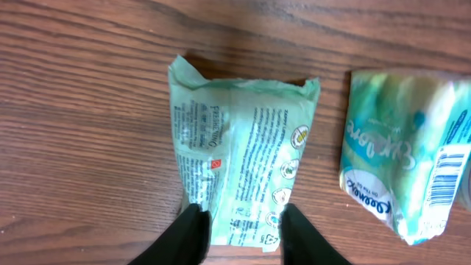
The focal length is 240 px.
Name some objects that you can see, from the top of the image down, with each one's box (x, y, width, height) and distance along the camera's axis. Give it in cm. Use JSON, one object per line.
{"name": "light green plastic packet", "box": [169, 56, 151, 196], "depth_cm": 12.2}
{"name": "teal and white packet", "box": [340, 70, 131, 174], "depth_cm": 10.2}

